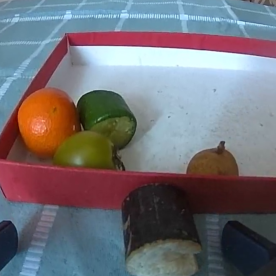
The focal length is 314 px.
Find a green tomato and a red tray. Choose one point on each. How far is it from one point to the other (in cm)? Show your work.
Green tomato: pixel (85, 149), depth ≈ 16.0 cm
Red tray: pixel (217, 195), depth ≈ 14.9 cm
Offset across the image ≈ 7.0 cm
Depth offset = 16.0 − 14.9 = 1.1 cm
Distance = √(offset across the image² + depth offset²) = √(7.0² + 1.1²) = 7.1 cm
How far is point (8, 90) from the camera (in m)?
0.281
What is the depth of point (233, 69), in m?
0.293
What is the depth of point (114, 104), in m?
0.194
